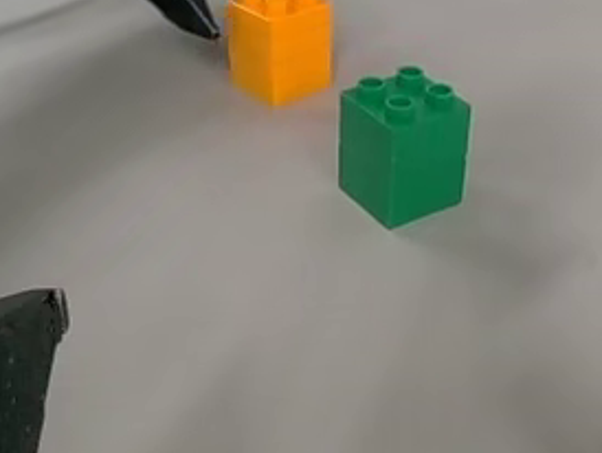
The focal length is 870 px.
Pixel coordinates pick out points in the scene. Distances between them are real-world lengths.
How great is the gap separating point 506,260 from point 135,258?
0.385 feet

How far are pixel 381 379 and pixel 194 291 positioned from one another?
0.07 meters

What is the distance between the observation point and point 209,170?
0.32 m

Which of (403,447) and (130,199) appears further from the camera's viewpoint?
(130,199)

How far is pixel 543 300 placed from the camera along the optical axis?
0.26 m

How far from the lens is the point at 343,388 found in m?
0.23

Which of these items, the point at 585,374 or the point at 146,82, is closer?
the point at 585,374

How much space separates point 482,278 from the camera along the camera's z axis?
265mm

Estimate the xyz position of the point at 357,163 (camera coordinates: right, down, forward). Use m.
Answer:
(0.019, -0.021, 0.292)

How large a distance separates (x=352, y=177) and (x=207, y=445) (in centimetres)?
11.8

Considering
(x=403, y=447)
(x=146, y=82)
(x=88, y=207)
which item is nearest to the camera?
(x=403, y=447)

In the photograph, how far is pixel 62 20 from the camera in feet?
1.40

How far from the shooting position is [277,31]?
33.9 centimetres

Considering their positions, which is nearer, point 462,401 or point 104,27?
point 462,401

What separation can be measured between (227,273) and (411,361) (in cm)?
6.6

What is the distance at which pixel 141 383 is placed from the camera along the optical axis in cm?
22.9

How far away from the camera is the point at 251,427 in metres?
0.22

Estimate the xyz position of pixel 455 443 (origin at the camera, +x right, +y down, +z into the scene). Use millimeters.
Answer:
(38, 53, 211)

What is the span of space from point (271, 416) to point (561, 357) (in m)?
0.08

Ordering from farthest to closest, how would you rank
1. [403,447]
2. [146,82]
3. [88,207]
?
[146,82], [88,207], [403,447]

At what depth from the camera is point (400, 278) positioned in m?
0.27

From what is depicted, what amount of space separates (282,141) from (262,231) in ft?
0.20

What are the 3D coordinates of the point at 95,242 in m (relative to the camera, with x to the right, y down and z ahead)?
(-0.066, 0.005, 0.281)
